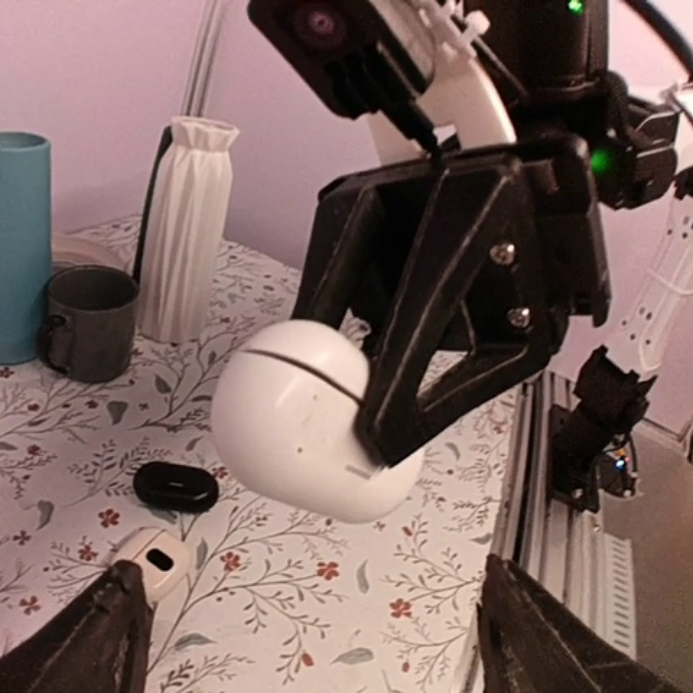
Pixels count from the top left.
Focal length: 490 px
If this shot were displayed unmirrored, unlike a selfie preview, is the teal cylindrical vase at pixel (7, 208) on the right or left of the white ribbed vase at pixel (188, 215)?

left

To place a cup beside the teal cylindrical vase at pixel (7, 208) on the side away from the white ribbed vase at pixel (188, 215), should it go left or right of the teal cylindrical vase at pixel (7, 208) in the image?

left

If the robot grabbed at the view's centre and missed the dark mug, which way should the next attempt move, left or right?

left

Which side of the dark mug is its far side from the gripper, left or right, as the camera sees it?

left

